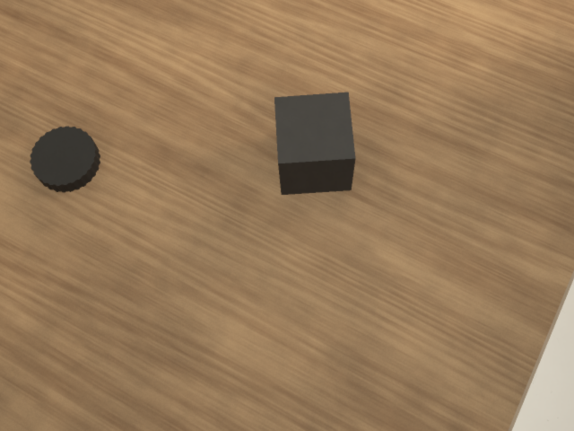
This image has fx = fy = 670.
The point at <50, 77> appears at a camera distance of 53 centimetres.
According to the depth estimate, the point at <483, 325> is 44 centimetres from the camera.
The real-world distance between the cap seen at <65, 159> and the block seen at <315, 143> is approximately 19 centimetres.
